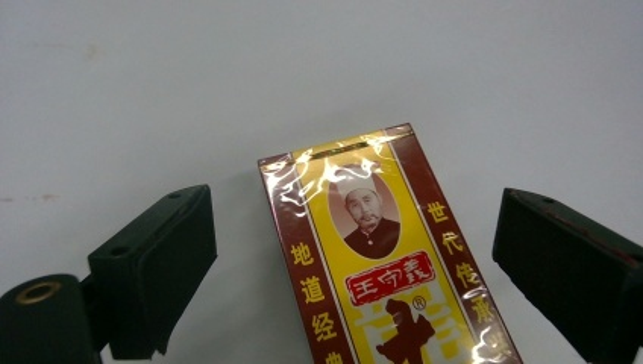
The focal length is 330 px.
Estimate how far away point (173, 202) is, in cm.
8.3
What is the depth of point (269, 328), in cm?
11.5
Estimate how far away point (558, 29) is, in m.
0.18
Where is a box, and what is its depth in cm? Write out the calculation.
Position in the image: (380, 273)
Edges: (293, 288), (464, 240)
Size in the image = √((464 - 293)² + (288 - 240)²) = 178 px
Real size ≈ 5.7 cm
Depth = focal length × real size / size in the image = 330 × 5.7 / 178 = 10.6 cm
